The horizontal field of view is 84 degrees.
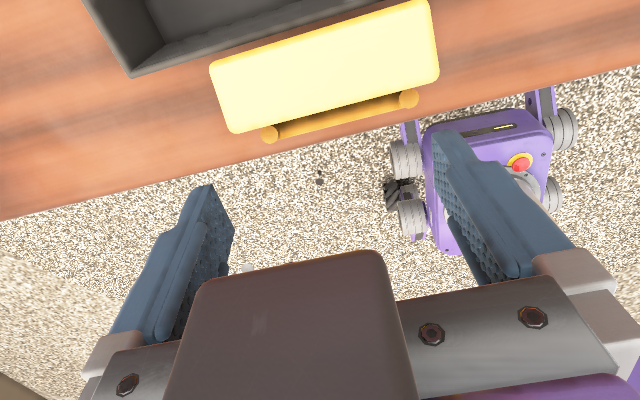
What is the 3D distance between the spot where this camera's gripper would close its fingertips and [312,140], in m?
0.116

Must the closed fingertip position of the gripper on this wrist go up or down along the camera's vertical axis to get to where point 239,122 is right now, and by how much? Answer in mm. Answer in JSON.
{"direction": "up", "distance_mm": 30}

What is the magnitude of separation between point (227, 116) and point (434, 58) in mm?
95

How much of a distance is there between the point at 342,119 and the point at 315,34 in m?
0.052

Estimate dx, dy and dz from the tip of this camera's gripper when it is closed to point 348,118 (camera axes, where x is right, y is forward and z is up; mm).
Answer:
(13, 35, 38)

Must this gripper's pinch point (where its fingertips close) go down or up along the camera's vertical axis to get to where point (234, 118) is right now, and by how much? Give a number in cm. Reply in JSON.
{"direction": "up", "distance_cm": 3.2}

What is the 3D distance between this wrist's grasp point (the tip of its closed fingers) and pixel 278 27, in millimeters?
79

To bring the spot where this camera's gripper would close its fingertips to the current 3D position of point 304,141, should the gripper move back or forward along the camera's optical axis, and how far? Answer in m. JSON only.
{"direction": "forward", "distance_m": 0.110}

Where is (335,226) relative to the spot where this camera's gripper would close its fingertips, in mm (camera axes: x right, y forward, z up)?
(57, 1194, -107)

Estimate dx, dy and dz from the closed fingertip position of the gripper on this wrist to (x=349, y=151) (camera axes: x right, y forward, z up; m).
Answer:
(0.093, 0.991, 0.150)

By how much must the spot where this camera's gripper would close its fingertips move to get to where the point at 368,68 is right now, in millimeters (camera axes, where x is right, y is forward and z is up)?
(19, -5, 50)

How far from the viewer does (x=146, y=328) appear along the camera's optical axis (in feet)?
0.317

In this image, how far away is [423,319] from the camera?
2.67 inches

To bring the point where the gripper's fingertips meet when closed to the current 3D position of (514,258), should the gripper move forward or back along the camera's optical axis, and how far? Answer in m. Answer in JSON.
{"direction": "back", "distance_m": 0.072}

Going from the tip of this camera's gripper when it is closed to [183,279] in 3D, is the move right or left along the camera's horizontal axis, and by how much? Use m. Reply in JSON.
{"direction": "left", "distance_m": 0.045}

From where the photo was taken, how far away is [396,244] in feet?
4.614

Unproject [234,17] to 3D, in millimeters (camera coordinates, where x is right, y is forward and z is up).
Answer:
(-51, 212, 109)

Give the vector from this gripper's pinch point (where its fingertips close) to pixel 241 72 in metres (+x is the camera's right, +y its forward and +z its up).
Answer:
(-0.037, 0.001, 0.051)

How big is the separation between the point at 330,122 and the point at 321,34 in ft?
0.170

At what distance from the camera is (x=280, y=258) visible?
4.810 ft
